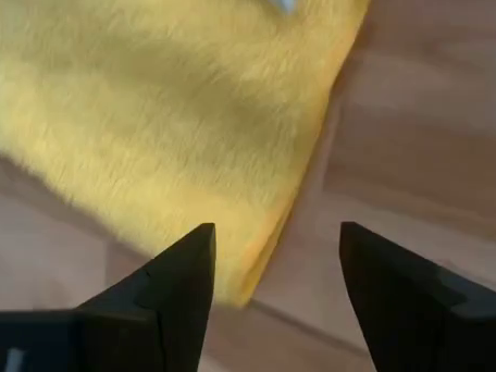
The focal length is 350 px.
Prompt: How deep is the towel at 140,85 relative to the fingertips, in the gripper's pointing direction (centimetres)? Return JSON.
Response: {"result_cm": 6.3}

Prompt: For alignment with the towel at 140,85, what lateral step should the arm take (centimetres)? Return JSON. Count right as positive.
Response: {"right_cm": -5.7}

